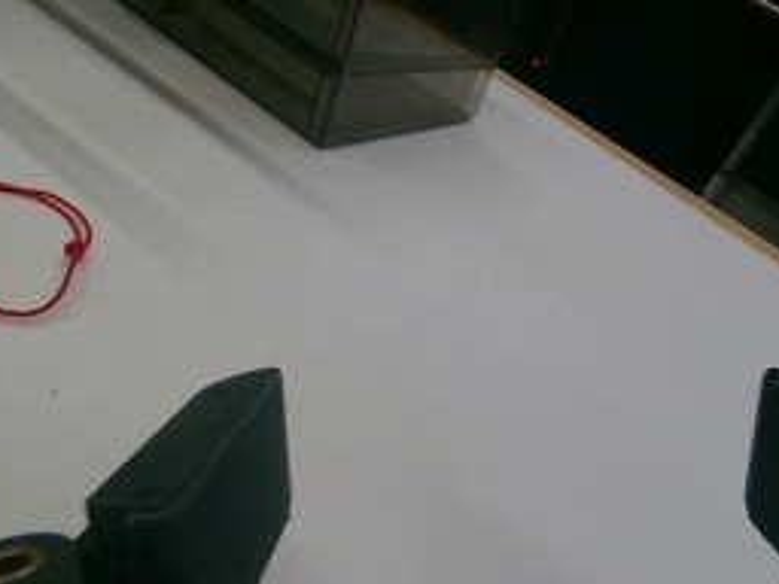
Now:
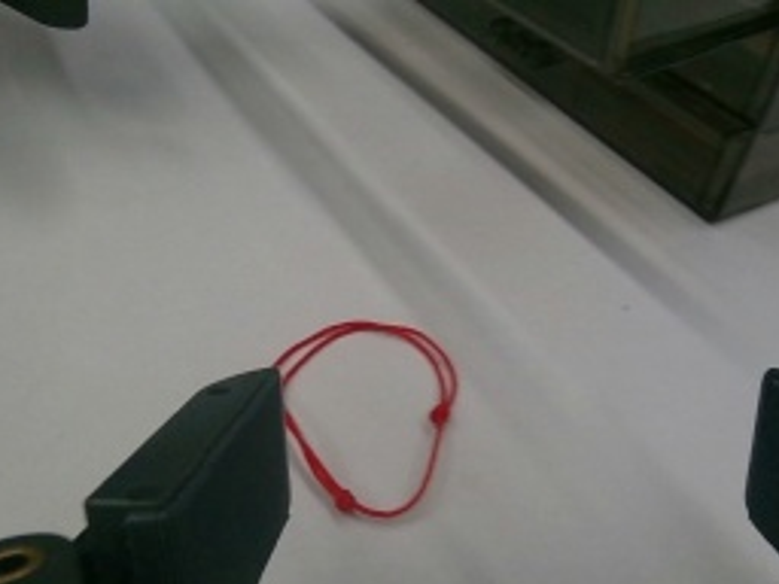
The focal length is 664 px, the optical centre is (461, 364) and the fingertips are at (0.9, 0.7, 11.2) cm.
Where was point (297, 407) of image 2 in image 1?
out of view
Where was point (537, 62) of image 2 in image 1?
[163, 8]
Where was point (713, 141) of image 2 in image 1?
[311, 77]
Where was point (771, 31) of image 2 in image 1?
[341, 3]
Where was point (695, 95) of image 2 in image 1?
[290, 37]
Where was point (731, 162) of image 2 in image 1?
[328, 97]
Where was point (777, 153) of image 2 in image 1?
[363, 98]
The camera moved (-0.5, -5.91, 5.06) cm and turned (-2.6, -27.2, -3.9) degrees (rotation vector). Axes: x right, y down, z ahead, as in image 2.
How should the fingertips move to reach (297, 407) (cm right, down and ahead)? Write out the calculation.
Same point in image 1: out of view, so can't triangulate
Depth by eye ≈ 16.8 cm
Right of the camera = (x - centre x) · depth / focal length = (297 - 461) · 16.8 / 664 = -4.1 cm
Down from the camera = (y - centre y) · depth / focal length = (407 - 364) · 16.8 / 664 = 1.1 cm
Offset = (right, down, depth) - fingertips = (-4.1, 1.1, 16.8) - (0.9, 0.7, 11.2) = (-5.0, 0.4, 5.6) cm
Is that point where the fingertips would close? no
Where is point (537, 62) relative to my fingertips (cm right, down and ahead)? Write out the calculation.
Same point in image 1: (163, 8)
Lens distortion: small
Without the rotation = (163, 8) rotated by (2.6, 27.2, 3.9) degrees = (517, -9)
Disparity in y = -9 - 62 = -71 px
Pixels from centre = -9 - 364 = -373 px
Depth = (focal length · move down - pixels from centre · move ahead) / disparity = (664 · (-5.91) - (-373) · 5.06) / (-71) = (-3924.24 - (-1887.38)) / (-71) = -2036.86 / (-71) = 28.7 cm
Right of the camera = (x - centre x) · depth / focal length = (537 - 461) · 28.7 / 664 = 3.3 cm
Down from the camera = (y - centre y) · depth / focal length = (62 - 364) · 28.7 / 664 = -13.1 cm
Offset = (right, down, depth) - fingertips = (3.3, -13.1, 28.7) - (0.9, 0.7, 11.2) = (2.4, -13.8, 17.5) cm
Is that point where the fingertips would close? no
